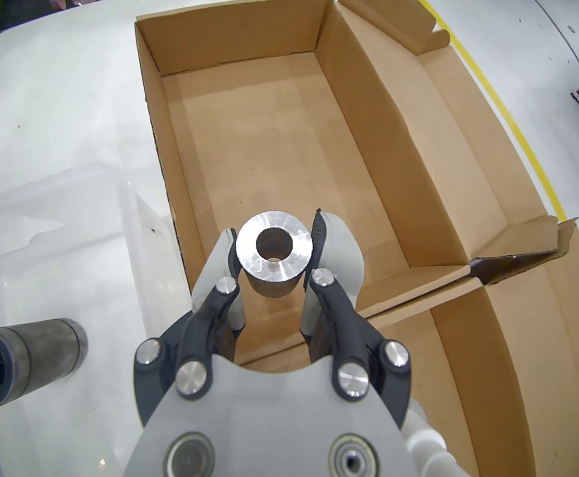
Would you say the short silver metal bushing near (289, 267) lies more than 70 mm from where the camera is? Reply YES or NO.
YES
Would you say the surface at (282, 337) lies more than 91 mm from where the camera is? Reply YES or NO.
YES
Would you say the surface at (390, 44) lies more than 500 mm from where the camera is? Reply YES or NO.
NO
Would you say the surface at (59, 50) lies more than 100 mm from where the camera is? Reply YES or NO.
YES
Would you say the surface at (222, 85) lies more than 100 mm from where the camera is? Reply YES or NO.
YES
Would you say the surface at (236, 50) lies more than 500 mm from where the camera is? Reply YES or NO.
NO
